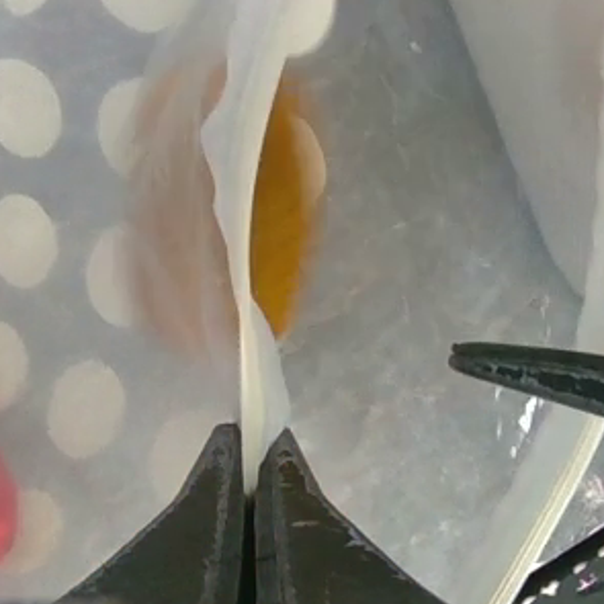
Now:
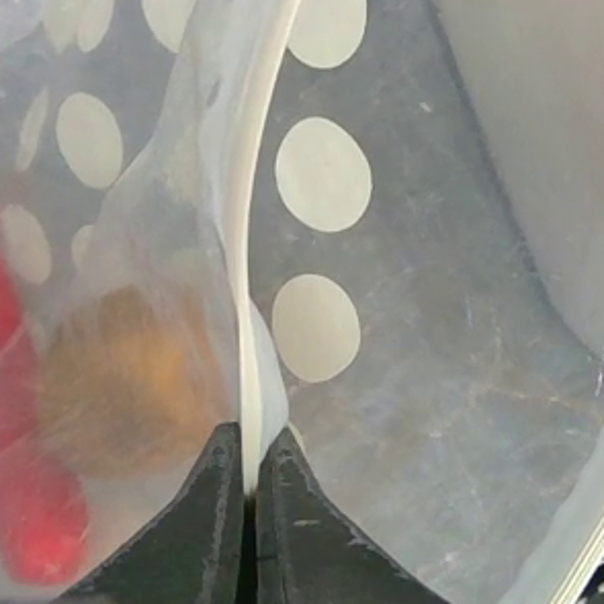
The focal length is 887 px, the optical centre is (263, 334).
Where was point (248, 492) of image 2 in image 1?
on the gripper
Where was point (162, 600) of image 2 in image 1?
on the gripper
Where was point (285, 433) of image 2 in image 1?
on the gripper
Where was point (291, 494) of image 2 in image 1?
on the gripper
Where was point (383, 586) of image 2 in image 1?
on the gripper
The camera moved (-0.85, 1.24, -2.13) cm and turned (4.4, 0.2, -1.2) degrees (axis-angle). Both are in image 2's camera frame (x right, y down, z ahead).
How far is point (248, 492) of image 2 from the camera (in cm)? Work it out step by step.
In image 1: it moves with the camera, so can't triangulate
Depth by eye: about 11.7 cm
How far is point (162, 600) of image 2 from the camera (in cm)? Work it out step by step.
In image 1: it moves with the camera, so can't triangulate
Depth by eye: about 7.9 cm
